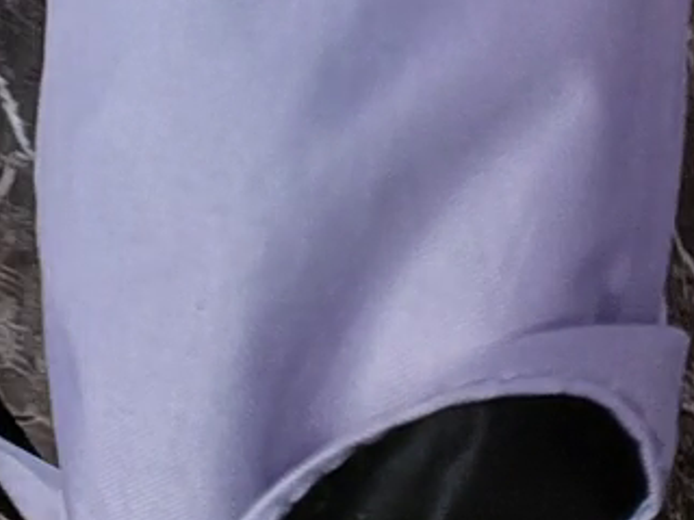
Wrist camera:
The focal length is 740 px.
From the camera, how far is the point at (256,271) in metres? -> Roughly 0.064 m.
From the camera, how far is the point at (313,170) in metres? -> Roughly 0.063 m.
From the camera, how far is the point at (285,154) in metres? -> Roughly 0.062 m.
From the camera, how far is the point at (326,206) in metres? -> Roughly 0.064 m.
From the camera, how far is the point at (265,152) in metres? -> Roughly 0.062 m.
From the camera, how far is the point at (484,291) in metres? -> Roughly 0.064 m.
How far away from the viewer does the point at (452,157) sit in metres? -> Roughly 0.064 m.
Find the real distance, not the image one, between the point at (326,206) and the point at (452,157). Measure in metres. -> Roughly 0.012 m.
